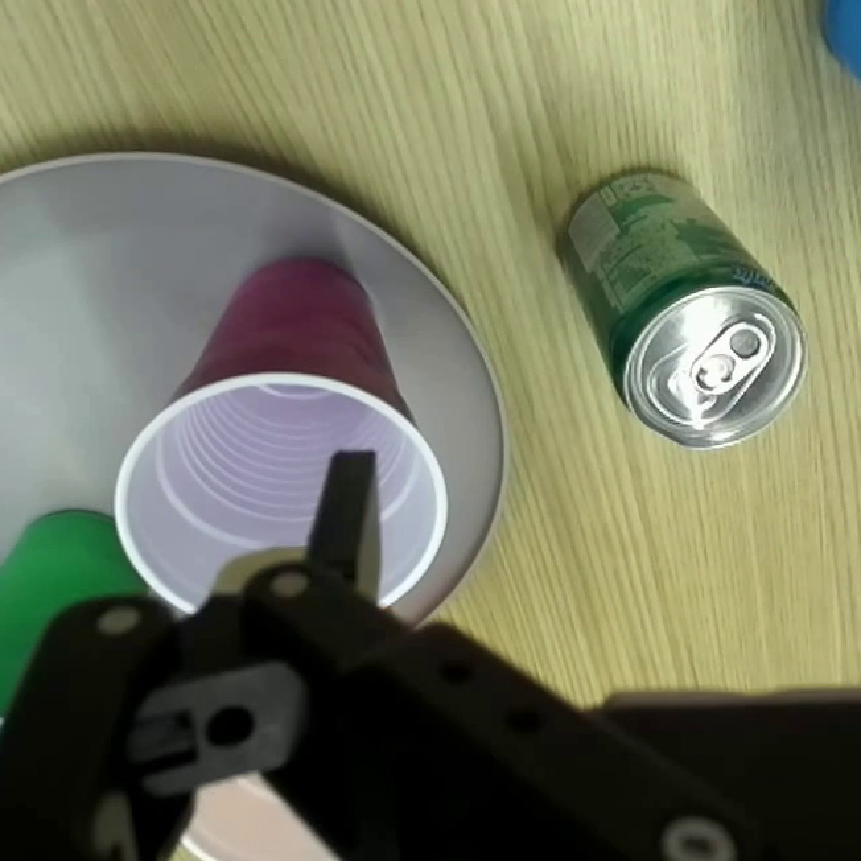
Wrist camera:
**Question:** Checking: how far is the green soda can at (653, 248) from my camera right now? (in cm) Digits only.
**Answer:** 29.6

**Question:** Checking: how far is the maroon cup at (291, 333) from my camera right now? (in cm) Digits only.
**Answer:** 28.9

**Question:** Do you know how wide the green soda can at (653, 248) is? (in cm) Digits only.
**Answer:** 5.6

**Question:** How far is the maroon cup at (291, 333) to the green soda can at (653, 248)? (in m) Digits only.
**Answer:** 0.113

